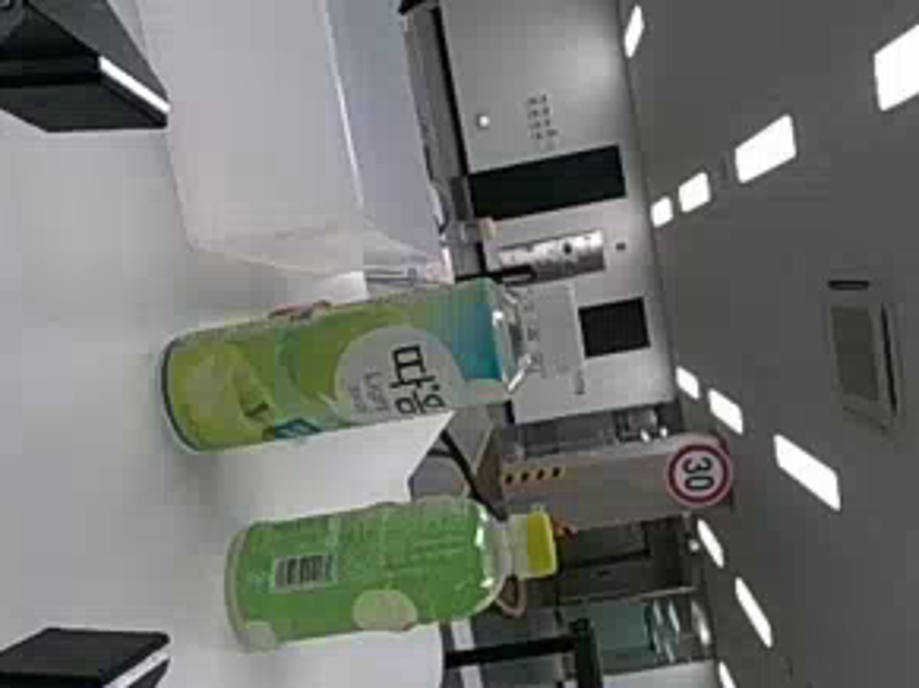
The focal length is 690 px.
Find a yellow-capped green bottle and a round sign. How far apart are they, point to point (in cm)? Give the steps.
Yellow-capped green bottle: pixel (364, 572), depth ≈ 34.8 cm
Round sign: pixel (696, 474), depth ≈ 480.1 cm
Difference across the image ≈ 156.0 cm
Depth difference = 480.1 - 34.8 = 445.3 cm
Total distance = sqrt(difference across the image^2 + depth difference^2) = sqrt(156.0^2 + 445.3^2) = 471.8 cm
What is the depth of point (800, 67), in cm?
425.0
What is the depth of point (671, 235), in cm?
941.2
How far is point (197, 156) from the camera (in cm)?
39.8
